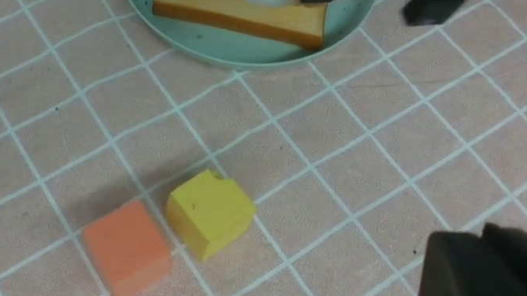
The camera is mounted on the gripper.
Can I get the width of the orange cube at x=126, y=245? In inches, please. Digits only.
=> 1.5
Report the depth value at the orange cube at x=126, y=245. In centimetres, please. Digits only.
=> 37.6
